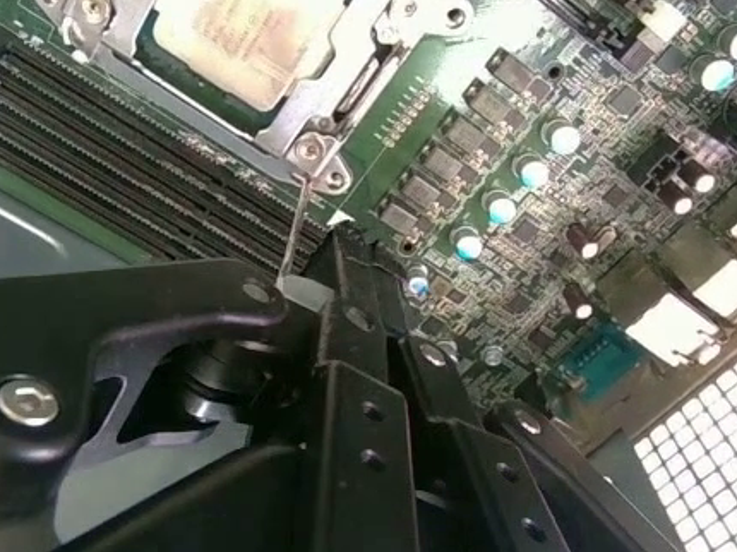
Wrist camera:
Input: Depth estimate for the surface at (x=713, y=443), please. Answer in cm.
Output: 19.2 cm
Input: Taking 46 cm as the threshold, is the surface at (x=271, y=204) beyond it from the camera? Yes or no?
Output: no
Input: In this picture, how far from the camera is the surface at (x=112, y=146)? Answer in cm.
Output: 19.9 cm
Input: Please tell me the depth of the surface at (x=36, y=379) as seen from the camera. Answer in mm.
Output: 69 mm
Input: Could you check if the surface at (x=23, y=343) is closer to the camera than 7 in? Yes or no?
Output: yes
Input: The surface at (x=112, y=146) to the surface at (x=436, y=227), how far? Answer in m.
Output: 0.102 m
